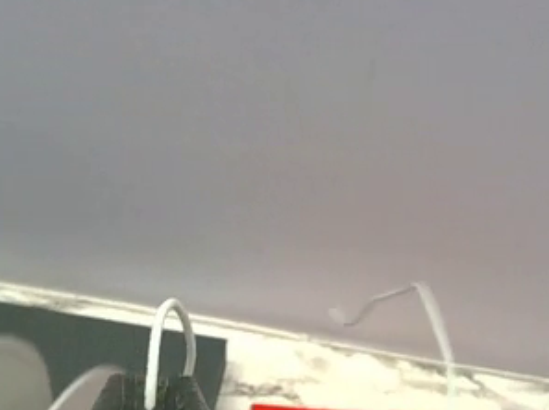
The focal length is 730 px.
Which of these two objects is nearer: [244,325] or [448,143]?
[448,143]

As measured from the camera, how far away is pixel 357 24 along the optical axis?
0.580 metres

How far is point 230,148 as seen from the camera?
26.53 inches

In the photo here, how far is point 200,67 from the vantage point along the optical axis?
2.048ft

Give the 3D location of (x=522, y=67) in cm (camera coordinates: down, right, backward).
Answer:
(-10.0, 18.2, -58.2)

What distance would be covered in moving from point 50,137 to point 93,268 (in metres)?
0.180

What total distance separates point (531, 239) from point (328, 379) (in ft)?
0.810

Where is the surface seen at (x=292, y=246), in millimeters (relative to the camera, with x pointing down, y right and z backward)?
(43, 17, -741)

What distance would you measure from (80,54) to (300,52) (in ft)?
0.626

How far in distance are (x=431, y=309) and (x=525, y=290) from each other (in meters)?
0.090

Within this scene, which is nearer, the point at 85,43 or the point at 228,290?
the point at 85,43

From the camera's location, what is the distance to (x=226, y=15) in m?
0.591

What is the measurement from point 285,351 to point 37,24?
41.9 cm

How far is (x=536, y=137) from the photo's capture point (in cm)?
61.9

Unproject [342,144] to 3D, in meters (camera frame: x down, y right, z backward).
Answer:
(-0.050, 0.057, -0.653)

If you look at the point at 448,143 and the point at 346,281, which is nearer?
the point at 448,143

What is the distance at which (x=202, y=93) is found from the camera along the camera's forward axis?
642 millimetres

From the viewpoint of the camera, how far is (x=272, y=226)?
0.726 meters

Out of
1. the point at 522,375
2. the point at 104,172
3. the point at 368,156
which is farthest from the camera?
the point at 522,375

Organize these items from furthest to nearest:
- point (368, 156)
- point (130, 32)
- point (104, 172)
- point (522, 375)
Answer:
point (522, 375), point (104, 172), point (368, 156), point (130, 32)

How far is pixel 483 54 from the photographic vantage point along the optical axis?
1.905ft

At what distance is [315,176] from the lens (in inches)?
26.74

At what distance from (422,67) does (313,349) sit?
342 millimetres
